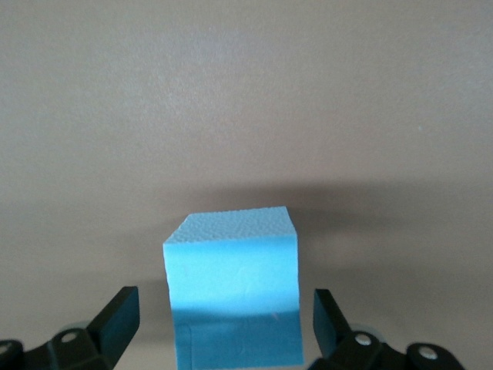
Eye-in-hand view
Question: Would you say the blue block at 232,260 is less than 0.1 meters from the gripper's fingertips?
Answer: Yep.

